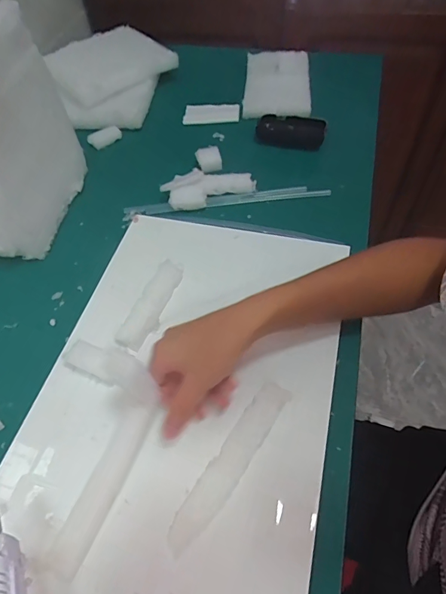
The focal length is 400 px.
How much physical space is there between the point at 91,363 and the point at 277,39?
0.98 metres

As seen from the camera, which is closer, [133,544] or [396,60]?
[133,544]

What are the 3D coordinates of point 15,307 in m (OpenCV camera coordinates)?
(-0.262, 0.013, 0.504)

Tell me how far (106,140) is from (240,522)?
62.3 cm

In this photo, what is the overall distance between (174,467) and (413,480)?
0.985 ft

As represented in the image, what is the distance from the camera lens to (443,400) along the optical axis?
115.1 centimetres

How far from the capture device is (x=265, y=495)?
35.2 centimetres

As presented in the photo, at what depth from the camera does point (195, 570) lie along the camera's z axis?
328 millimetres

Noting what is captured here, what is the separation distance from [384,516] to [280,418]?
215 millimetres

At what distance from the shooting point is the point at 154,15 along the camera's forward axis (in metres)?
0.96

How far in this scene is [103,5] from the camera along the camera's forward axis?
3.027ft

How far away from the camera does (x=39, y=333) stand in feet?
1.58

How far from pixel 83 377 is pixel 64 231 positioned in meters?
0.25

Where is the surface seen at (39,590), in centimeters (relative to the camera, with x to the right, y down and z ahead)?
(-14.8, 23.7, 32.3)

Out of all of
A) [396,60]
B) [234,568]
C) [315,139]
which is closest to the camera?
[234,568]

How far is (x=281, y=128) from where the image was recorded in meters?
0.67

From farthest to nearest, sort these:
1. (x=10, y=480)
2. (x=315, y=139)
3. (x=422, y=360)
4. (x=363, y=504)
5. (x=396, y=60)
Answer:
(x=422, y=360) → (x=396, y=60) → (x=315, y=139) → (x=363, y=504) → (x=10, y=480)

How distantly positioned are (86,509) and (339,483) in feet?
0.76

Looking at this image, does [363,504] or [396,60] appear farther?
[396,60]

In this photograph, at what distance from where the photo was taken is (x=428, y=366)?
1190 millimetres

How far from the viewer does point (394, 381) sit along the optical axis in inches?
46.35

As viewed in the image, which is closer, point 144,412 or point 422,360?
point 144,412

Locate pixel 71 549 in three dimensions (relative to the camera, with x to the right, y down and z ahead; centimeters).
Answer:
(-12.9, 21.5, 34.1)
